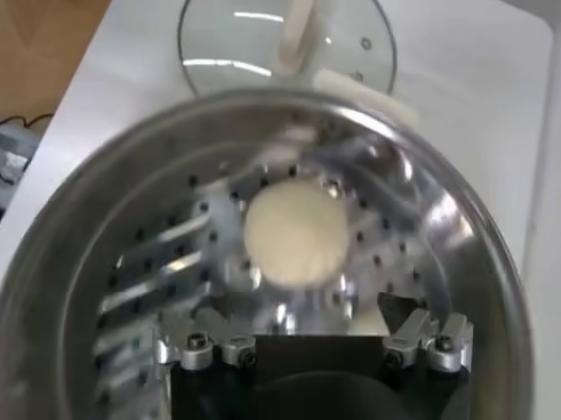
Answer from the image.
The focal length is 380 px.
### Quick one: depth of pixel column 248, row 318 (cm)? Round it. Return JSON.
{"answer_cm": 27}

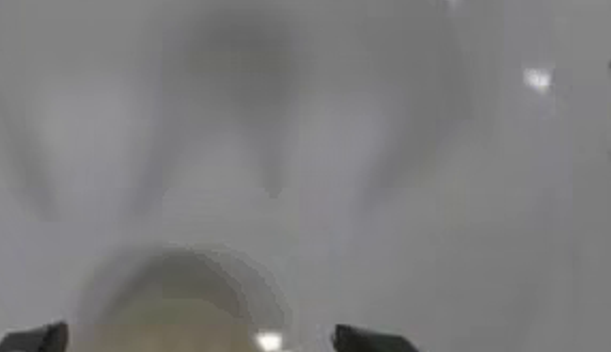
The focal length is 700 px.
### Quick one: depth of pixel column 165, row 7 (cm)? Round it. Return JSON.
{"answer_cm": 28}

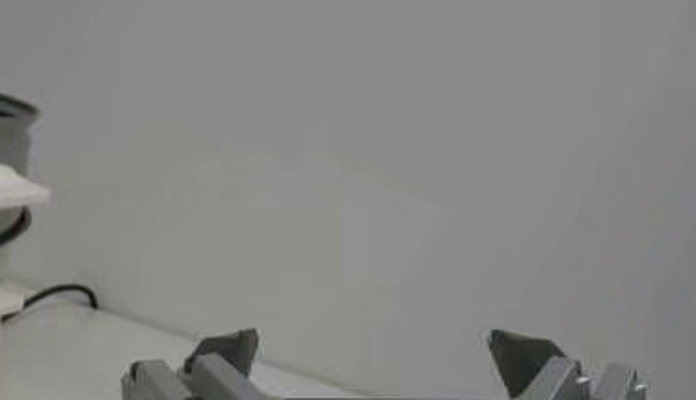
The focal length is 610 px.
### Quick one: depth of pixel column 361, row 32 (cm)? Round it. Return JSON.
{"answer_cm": 54}

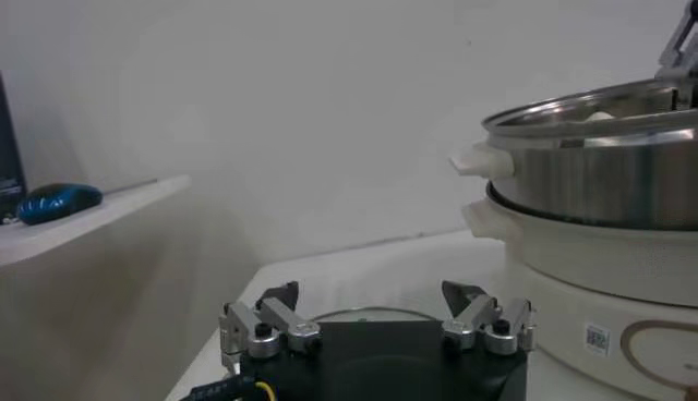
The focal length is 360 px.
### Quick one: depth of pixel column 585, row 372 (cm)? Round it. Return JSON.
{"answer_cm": 29}

